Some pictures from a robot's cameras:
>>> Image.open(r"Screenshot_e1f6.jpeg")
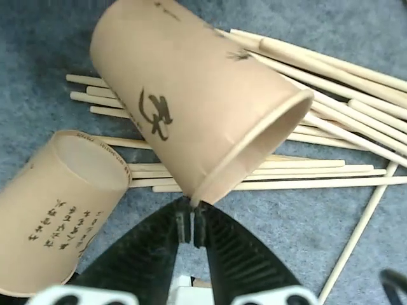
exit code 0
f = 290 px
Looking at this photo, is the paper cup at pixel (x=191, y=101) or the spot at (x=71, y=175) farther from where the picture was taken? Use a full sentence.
Checking the paper cup at pixel (x=191, y=101) against the spot at (x=71, y=175), the farther from the camera turns out to be the spot at (x=71, y=175).

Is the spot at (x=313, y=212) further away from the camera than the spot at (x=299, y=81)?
Yes.

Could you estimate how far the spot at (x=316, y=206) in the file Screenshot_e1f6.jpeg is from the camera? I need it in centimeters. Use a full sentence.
As far as I can tell, the spot at (x=316, y=206) in the file Screenshot_e1f6.jpeg is 22.1 centimetres from the camera.

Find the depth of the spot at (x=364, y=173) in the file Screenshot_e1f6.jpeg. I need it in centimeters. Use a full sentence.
The spot at (x=364, y=173) in the file Screenshot_e1f6.jpeg sits 20.3 centimetres from the camera.

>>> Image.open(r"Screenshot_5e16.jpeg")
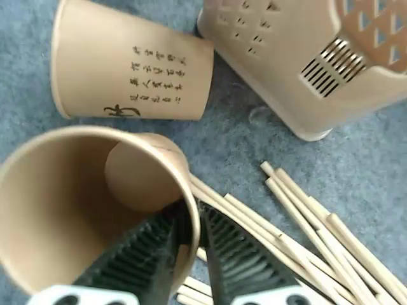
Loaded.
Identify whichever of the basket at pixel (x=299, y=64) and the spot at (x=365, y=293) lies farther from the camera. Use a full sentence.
Of the two, the basket at pixel (x=299, y=64) and the spot at (x=365, y=293), the farther is the spot at (x=365, y=293).

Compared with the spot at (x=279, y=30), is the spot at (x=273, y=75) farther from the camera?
Yes.

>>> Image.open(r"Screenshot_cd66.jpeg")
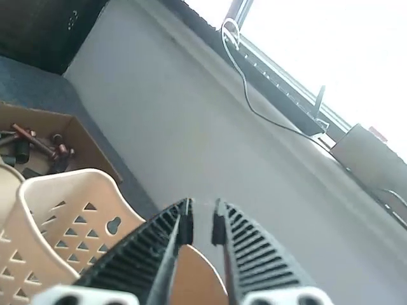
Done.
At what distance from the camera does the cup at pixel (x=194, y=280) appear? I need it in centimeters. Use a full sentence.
Seen from the camera, the cup at pixel (x=194, y=280) lies at a depth of 20.1 centimetres.

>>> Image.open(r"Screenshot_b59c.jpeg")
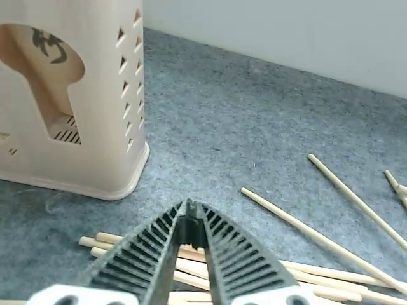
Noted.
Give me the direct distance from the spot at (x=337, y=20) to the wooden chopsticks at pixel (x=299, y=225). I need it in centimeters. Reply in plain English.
Straight-line distance, the spot at (x=337, y=20) to the wooden chopsticks at pixel (x=299, y=225): 29.1 centimetres.

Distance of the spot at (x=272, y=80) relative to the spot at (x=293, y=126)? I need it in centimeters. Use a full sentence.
The distance separating the spot at (x=293, y=126) and the spot at (x=272, y=80) is roughly 9.6 centimetres.

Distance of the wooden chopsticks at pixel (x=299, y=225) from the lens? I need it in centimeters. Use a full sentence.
Seen from the camera, the wooden chopsticks at pixel (x=299, y=225) lie at a depth of 22.8 centimetres.

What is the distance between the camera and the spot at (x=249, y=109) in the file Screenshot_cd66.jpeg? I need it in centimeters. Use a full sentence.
Looking through the camera, the spot at (x=249, y=109) in the file Screenshot_cd66.jpeg is about 43.7 centimetres away.

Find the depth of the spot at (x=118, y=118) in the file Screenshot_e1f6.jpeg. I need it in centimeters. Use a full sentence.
From the lens, the spot at (x=118, y=118) in the file Screenshot_e1f6.jpeg is about 19.7 centimetres away.

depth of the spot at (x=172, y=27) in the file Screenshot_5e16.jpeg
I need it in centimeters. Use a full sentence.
The camera is separated from the spot at (x=172, y=27) in the file Screenshot_5e16.jpeg by 23.0 centimetres.

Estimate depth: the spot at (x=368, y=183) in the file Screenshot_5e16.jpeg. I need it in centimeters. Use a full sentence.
The scene depth at the spot at (x=368, y=183) in the file Screenshot_5e16.jpeg is 23.1 centimetres.

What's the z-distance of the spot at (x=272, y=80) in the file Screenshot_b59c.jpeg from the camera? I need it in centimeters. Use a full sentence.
The estimated depth of the spot at (x=272, y=80) in the file Screenshot_b59c.jpeg from the camera is 39.4 centimetres.

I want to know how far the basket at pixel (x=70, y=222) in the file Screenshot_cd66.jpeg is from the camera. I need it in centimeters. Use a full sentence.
The basket at pixel (x=70, y=222) in the file Screenshot_cd66.jpeg sits 23.5 centimetres from the camera.

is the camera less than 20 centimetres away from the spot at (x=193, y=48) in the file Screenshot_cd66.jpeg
No.

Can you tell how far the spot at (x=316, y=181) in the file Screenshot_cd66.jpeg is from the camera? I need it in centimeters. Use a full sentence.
Looking through the camera, the spot at (x=316, y=181) in the file Screenshot_cd66.jpeg is about 39.4 centimetres away.

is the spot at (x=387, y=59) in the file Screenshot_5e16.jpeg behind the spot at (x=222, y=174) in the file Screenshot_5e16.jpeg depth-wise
No.

